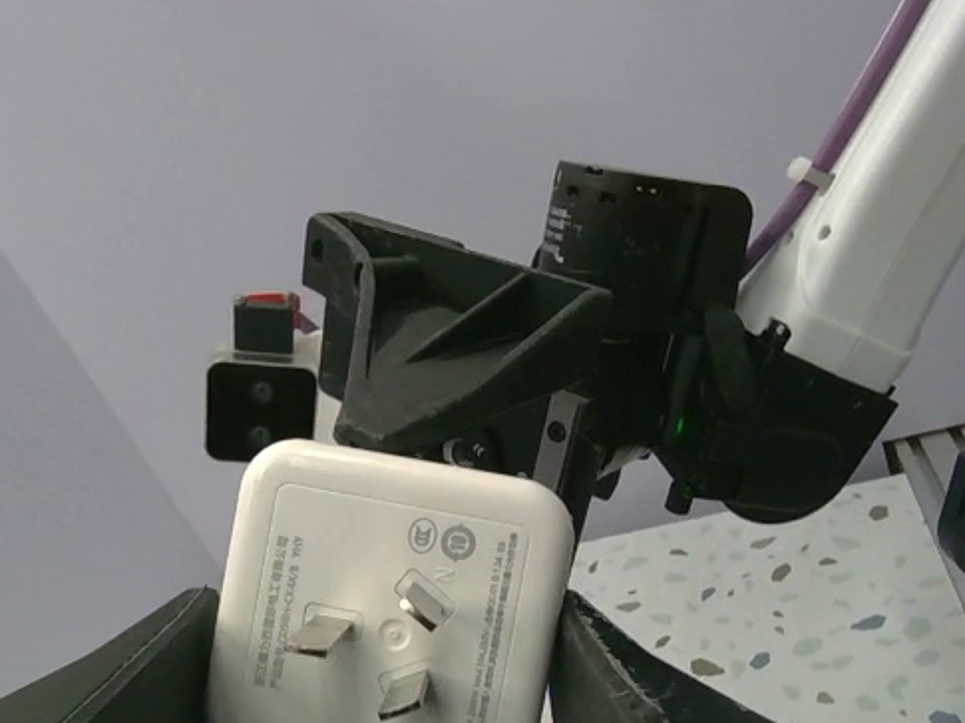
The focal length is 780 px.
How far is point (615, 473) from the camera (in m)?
0.316
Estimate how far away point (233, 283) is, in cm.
75.6
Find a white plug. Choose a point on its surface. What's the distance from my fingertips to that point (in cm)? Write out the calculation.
Where the fingertips would meet: pixel (381, 607), depth ≈ 14.8 cm
White plug: pixel (392, 590), depth ≈ 12.8 cm
Forward = object depth − fingertip depth = 12.8 − 14.8 = -2.0 cm
Right of the fingertips ≈ 0.3 cm
Down from the fingertips ≈ -0.6 cm
Straight-line distance = √(forward² + right² + down²) = √((-2.0)² + 0.3² + (-0.6)²) = 2.1 cm
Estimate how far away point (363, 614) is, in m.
0.128
